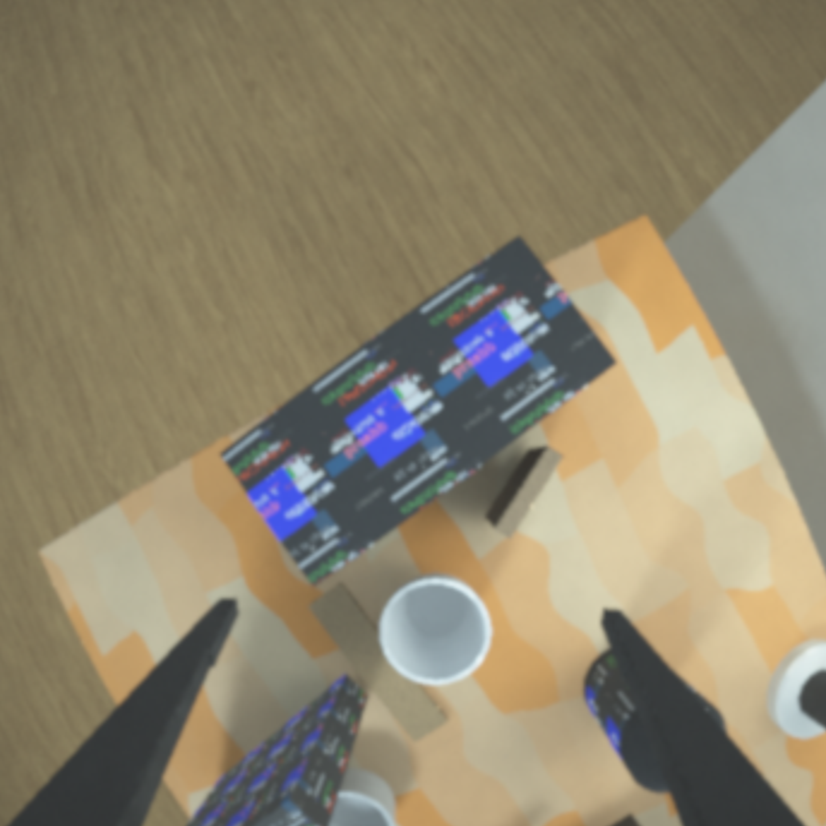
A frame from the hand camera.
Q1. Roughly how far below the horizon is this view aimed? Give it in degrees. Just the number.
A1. 85

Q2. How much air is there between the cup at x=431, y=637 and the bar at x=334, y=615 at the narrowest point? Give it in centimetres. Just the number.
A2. 2.1

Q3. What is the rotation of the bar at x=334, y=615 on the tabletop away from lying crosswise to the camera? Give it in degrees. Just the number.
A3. 54

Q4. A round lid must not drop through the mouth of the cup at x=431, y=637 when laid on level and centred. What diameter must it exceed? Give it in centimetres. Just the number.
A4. 6.7

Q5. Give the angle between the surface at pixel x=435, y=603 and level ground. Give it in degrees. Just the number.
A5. 0

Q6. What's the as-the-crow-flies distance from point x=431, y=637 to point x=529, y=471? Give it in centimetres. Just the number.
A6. 16.2

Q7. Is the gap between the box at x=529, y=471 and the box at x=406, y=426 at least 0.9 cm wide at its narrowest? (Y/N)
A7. Y.

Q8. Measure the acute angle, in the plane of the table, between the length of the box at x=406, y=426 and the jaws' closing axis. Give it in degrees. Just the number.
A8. 38

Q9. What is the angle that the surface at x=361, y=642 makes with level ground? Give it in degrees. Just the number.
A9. 0

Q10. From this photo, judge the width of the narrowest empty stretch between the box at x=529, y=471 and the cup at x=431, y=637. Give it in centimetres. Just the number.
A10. 4.2

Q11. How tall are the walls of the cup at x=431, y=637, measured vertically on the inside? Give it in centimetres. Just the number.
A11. 7.4

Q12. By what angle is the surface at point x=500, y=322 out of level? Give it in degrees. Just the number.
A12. 0

